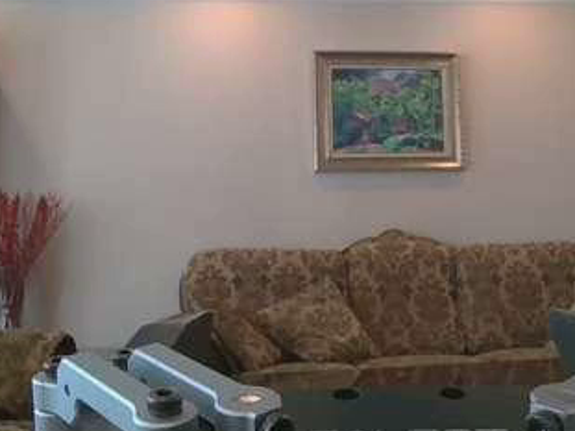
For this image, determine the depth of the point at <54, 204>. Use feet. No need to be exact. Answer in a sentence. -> Its depth is about 12 feet.
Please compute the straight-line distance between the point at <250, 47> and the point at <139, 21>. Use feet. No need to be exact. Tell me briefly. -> Estimated: 2 feet.
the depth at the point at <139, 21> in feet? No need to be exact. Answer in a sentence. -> I'd say 12 feet.
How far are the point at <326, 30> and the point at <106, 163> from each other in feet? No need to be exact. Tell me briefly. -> roughly 4 feet
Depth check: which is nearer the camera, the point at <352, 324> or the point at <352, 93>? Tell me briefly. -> The point at <352, 324>, it seems.
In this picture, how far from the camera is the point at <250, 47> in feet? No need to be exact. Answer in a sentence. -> I'd estimate 12 feet.
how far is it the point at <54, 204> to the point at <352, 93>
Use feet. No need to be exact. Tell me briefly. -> Approximately 5 feet.
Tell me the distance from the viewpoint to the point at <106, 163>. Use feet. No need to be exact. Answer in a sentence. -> It's 12 feet away.
